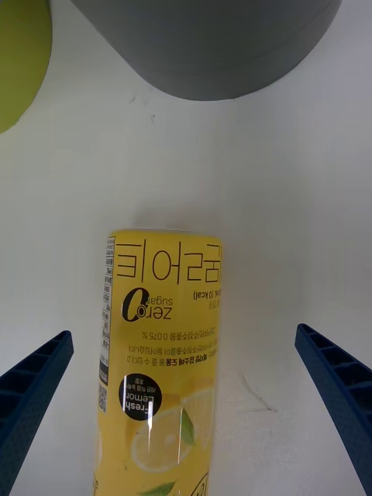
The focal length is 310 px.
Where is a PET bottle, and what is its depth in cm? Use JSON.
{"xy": [159, 364], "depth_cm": 14.0}
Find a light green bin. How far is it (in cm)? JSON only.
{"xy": [19, 58], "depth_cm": 20.9}
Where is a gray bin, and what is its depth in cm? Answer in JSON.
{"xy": [206, 43], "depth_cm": 13.9}
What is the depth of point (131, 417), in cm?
14.1
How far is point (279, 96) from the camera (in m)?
0.19
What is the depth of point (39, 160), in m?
0.24
